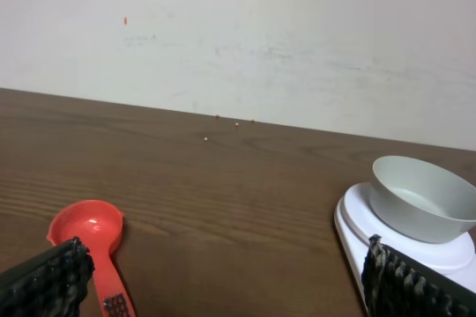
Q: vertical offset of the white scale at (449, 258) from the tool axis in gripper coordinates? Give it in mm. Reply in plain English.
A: It's 143 millimetres down in the gripper's frame.
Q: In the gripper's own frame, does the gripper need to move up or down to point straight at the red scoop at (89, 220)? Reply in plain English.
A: The gripper should go down.
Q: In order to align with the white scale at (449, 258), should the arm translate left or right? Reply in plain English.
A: Pretty sure it's right.
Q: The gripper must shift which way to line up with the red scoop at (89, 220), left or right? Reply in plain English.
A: Hmm, left.
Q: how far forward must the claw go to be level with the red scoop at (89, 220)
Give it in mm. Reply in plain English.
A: Approximately 167 millimetres.
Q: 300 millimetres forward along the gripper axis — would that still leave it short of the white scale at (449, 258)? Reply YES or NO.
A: NO
